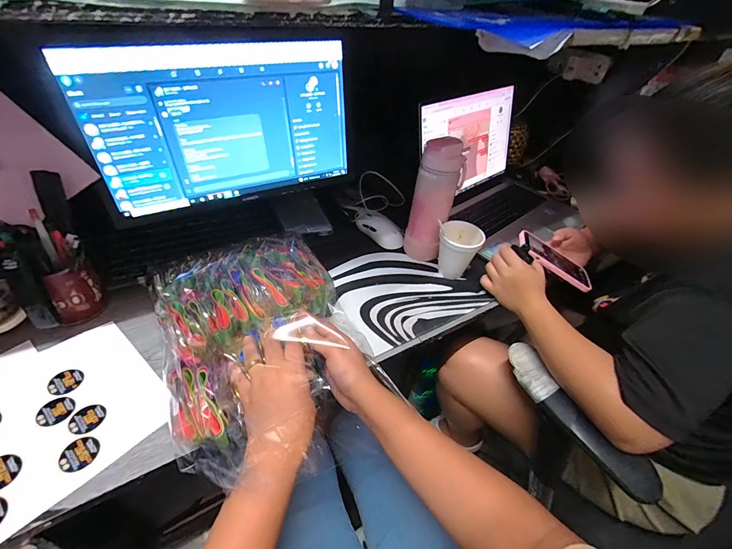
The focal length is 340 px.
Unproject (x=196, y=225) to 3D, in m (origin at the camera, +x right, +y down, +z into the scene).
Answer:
(-0.328, -0.096, 0.652)

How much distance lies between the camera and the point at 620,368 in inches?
17.69

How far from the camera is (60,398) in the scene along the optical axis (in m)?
0.422

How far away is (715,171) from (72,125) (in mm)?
947

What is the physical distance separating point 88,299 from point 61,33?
348 millimetres

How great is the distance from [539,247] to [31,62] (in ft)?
2.643

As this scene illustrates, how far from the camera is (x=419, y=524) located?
17.84 inches

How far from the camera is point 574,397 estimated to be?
0.489 m

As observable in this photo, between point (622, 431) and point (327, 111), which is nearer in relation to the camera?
point (622, 431)

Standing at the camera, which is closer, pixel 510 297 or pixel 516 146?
pixel 510 297

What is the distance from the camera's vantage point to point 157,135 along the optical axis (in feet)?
1.715

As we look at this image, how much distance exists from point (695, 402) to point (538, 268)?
259 millimetres

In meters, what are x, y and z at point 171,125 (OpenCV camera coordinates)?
(-0.303, -0.233, 0.527)

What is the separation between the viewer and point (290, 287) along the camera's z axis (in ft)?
1.613

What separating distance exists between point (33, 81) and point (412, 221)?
57.7cm

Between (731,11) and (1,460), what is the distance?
1.202 meters

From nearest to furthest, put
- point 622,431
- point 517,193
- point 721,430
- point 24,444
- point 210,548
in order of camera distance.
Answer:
point 210,548 → point 24,444 → point 622,431 → point 721,430 → point 517,193

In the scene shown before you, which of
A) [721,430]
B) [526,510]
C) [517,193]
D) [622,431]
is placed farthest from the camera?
[517,193]

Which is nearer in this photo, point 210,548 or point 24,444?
point 210,548

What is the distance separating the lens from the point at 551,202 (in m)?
0.860

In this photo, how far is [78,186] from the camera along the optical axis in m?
0.499

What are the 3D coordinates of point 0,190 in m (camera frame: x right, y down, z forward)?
(-0.486, -0.112, 0.448)

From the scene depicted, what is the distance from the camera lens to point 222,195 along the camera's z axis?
0.616 meters
